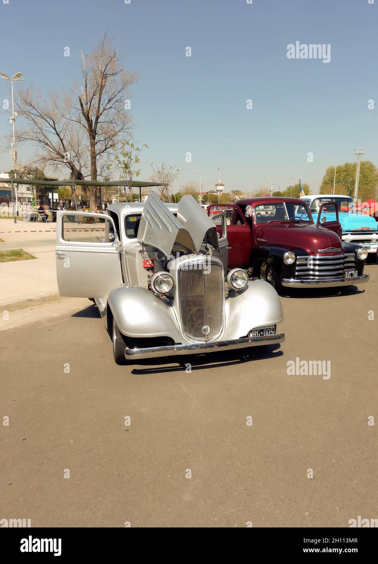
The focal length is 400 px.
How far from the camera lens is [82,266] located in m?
5.80

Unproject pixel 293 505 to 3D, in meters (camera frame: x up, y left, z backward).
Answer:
(-1.37, -0.64, -2.43)

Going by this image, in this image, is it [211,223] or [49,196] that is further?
[49,196]

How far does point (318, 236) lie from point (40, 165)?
106 ft

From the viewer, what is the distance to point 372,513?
2.37 metres

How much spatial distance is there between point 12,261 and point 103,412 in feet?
29.1

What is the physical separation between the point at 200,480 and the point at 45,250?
12.4m

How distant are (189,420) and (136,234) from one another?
3.34 m

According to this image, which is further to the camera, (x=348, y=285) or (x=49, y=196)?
(x=49, y=196)

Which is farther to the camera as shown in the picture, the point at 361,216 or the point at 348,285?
the point at 361,216

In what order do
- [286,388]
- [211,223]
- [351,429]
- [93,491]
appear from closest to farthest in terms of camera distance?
[93,491], [351,429], [286,388], [211,223]

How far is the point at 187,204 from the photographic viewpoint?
5.36 metres

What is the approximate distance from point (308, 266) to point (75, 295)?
4292mm

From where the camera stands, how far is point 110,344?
5273 millimetres

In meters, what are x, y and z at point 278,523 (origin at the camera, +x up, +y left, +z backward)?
(-1.40, -0.52, -2.30)

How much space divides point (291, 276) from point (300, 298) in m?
0.64

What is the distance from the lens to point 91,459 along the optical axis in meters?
2.90

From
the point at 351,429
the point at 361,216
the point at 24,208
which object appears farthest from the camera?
the point at 24,208

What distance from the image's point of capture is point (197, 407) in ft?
11.9

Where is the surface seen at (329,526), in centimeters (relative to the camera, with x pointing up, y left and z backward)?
(-141, -81, -229)

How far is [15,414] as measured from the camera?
139 inches

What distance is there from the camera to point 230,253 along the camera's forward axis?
27.8 feet

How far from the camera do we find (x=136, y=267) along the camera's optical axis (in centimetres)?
530
